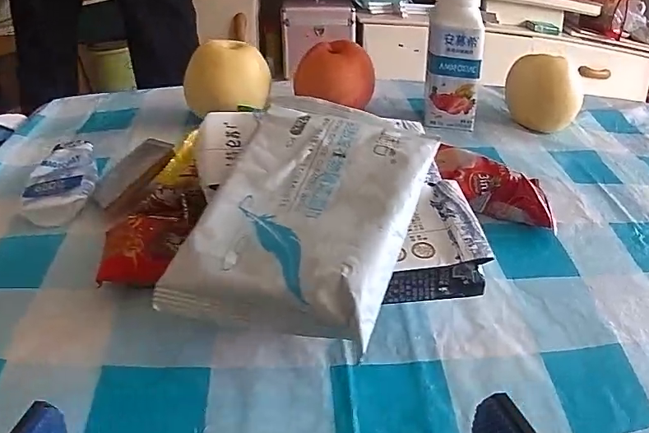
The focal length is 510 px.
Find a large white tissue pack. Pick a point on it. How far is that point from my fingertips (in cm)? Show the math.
Where the fingertips would meet: pixel (266, 393), depth ≈ 13.1 cm
Large white tissue pack: pixel (299, 226), depth ≈ 22.7 cm
Forward = object depth − fingertip depth = 22.7 − 13.1 = 9.6 cm
Right of the fingertips ≈ 1.5 cm
Down from the fingertips ≈ -5.1 cm
Total distance = √(forward² + right² + down²) = √(9.6² + 1.5² + (-5.1)²) = 11.0 cm
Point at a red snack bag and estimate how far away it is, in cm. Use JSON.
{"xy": [498, 188], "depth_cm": 33.3}
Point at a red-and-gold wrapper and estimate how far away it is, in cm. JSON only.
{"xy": [144, 238], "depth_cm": 29.5}
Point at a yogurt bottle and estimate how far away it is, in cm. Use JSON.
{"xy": [456, 57], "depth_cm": 39.4}
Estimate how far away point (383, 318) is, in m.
0.278
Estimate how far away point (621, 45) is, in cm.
127.9
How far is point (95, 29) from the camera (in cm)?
148.7
